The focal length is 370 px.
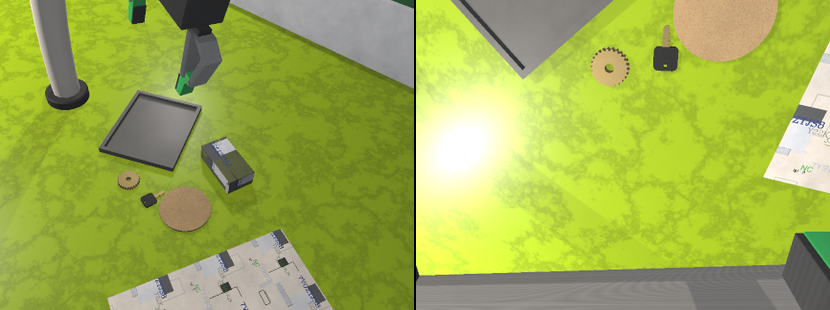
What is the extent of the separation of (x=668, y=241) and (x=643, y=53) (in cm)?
25.6

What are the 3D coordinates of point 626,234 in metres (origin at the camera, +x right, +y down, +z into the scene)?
(0.005, 0.109, 0.503)

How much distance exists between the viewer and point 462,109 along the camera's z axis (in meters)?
0.440

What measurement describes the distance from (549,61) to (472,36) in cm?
8.6

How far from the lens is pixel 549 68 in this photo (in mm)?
393

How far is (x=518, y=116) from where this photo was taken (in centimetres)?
43.1

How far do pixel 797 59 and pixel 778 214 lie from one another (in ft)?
0.611

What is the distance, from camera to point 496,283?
0.842 meters

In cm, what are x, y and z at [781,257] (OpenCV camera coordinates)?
(20.3, 13.0, 47.7)

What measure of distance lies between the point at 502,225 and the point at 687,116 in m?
0.319

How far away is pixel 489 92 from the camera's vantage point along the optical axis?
421 mm

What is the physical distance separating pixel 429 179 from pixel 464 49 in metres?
0.214

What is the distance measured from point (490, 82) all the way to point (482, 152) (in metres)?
0.103

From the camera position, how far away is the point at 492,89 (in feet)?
1.371

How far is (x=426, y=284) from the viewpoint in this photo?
35.33 inches

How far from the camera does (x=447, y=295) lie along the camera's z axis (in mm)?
846

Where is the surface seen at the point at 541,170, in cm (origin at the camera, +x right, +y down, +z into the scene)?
(-10.4, 1.9, 46.9)

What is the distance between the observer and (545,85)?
0.404m
